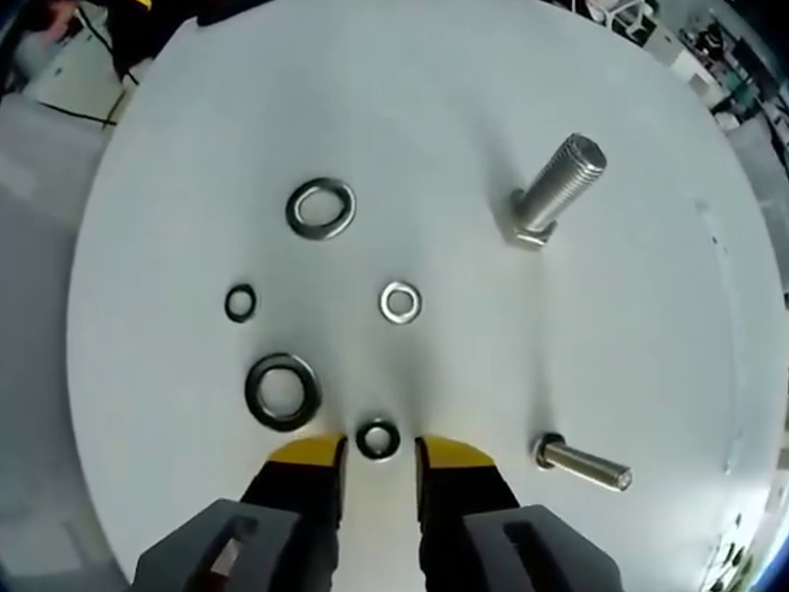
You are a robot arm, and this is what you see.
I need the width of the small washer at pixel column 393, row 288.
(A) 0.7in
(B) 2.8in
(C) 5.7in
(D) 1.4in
A
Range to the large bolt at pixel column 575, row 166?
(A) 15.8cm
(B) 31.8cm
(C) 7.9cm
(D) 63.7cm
C
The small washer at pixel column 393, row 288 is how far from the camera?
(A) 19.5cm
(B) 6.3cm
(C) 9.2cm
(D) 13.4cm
D
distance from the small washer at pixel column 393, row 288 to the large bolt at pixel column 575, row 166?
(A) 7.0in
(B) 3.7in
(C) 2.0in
B
